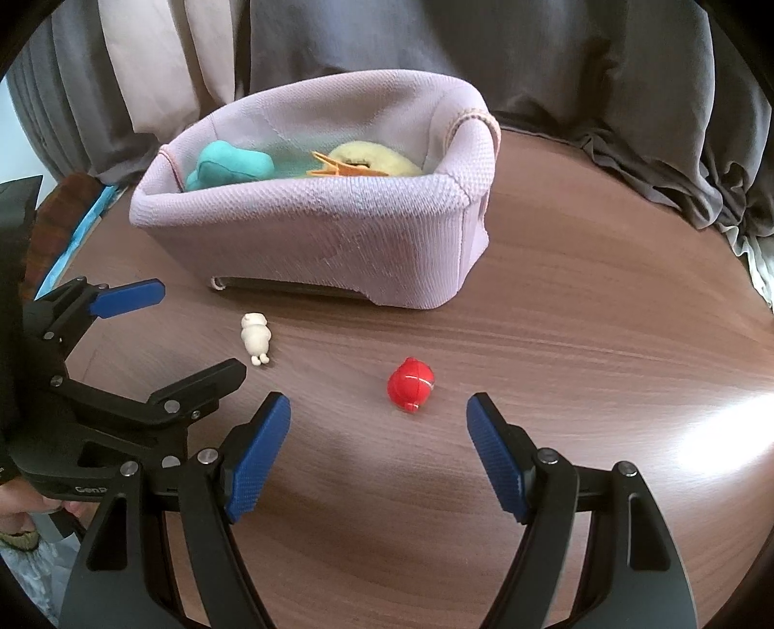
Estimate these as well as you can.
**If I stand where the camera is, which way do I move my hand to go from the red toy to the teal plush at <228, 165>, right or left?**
left

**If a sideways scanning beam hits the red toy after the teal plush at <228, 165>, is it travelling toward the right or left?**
right

